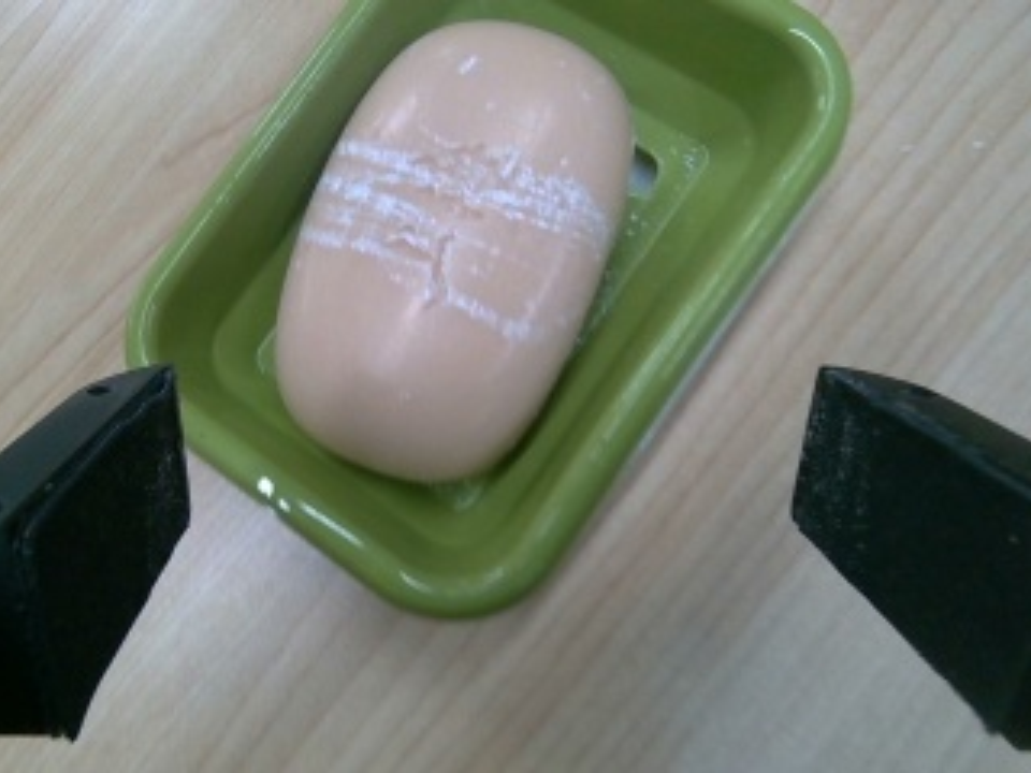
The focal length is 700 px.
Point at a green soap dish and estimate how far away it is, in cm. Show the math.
Location: (729, 66)
Endpoints: (290, 87), (688, 371)
Span in pixels = √((688 − 290)² + (371 − 87)²) = 489 px
Physical span ≈ 9.8 cm
Distance from the camera = focal length × physical span / span in pixels = 700 × 9.8 / 489 = 14.0 cm
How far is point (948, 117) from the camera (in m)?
0.154
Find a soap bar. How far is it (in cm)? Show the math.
Location: (459, 230)
Endpoints: (317, 192), (588, 303)
Span in pixels = √((588 − 317)² + (303 − 192)²) = 293 px
Physical span ≈ 5.7 cm
Distance from the camera = focal length × physical span / span in pixels = 700 × 5.7 / 293 = 13.6 cm
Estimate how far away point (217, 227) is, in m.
0.144
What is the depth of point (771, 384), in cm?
15.0
